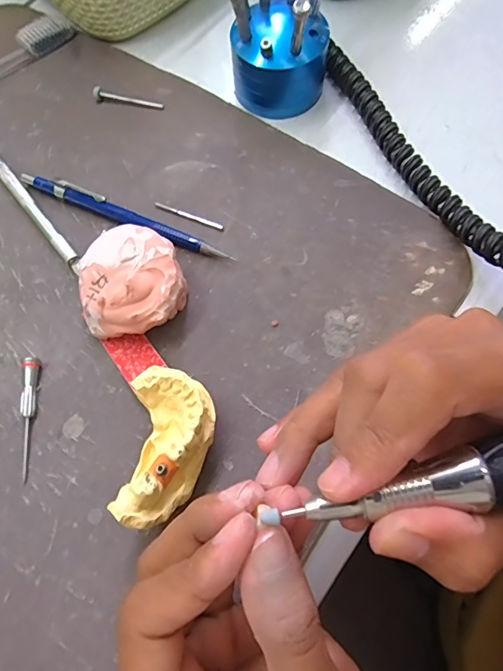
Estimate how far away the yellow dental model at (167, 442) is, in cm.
20.1
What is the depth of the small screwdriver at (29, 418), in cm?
21.8
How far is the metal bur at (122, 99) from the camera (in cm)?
29.1
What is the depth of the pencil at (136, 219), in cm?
25.7
